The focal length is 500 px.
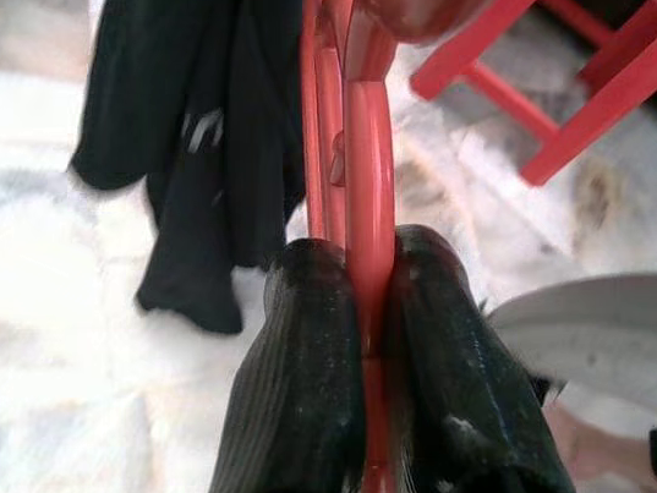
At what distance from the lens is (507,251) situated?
0.94 metres

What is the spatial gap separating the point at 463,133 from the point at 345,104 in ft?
3.19

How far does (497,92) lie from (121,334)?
0.75 m

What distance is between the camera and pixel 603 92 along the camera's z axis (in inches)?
31.85

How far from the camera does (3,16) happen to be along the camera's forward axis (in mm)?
797

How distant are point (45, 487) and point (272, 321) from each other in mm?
716

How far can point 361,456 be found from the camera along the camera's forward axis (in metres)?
0.06

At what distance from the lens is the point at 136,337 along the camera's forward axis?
70.1cm

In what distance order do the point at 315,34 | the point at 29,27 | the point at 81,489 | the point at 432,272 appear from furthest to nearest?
the point at 29,27 → the point at 81,489 → the point at 315,34 → the point at 432,272

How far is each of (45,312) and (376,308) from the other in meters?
0.72

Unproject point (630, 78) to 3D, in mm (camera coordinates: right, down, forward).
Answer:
(485, -269, 779)

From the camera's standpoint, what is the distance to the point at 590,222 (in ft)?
3.31

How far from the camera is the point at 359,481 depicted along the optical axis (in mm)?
61

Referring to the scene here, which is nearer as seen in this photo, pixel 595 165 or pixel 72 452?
pixel 72 452

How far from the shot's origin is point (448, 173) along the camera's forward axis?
37.65 inches

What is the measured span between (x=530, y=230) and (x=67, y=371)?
828mm

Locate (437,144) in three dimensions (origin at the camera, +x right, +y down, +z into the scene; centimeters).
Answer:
(21.5, -20.1, 96.9)

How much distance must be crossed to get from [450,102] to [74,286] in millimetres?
773

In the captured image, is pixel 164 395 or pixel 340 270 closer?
pixel 340 270

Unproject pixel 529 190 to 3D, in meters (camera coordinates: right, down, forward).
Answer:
(0.405, -0.114, 0.992)

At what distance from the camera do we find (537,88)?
1085mm

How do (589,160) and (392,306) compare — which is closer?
(392,306)

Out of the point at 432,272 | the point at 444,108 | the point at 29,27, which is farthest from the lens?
the point at 444,108
